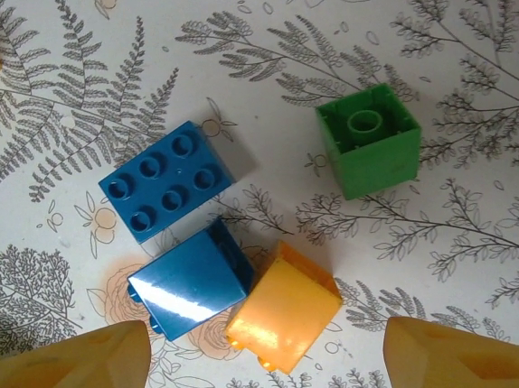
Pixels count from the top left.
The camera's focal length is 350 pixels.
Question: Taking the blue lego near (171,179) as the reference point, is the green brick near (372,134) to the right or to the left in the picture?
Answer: right

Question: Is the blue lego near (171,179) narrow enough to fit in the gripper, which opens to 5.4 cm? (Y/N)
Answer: Y.

